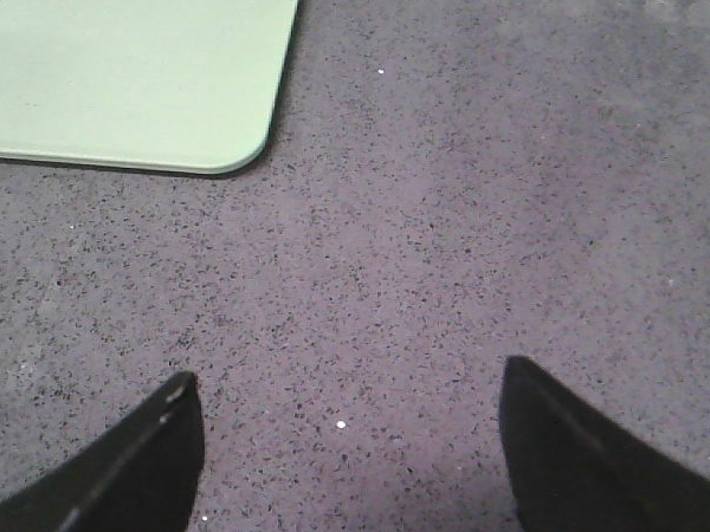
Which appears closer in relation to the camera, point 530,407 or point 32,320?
point 530,407

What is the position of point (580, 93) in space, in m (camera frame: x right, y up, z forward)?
(0.161, 0.123, 0.419)

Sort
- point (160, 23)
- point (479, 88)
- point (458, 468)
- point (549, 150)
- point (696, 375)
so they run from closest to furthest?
point (458, 468) < point (696, 375) < point (549, 150) < point (479, 88) < point (160, 23)

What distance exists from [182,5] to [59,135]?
0.515 ft

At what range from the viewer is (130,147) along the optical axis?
37.9 cm

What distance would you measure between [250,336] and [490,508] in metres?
0.14

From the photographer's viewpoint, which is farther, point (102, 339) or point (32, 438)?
point (102, 339)

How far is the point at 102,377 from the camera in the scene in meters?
0.30

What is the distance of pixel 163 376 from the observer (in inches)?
11.75

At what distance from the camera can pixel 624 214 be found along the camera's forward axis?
36.1cm

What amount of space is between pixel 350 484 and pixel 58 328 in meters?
0.17

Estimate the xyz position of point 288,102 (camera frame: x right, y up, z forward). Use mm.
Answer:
(-47, 116, 409)

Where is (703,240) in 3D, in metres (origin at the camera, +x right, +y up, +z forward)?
(0.206, 0.015, 0.351)

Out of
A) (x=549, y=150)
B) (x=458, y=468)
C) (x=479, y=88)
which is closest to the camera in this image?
(x=458, y=468)

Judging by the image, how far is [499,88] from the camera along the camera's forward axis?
42.1 centimetres

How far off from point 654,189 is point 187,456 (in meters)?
0.36

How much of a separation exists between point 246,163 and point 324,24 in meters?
0.16

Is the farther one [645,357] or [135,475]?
[645,357]

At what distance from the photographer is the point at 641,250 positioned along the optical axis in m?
0.35

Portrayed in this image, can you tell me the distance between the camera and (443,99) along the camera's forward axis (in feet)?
1.35

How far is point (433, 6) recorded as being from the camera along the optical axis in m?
0.47

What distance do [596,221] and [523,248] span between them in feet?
0.17

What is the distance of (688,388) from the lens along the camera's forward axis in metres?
0.30
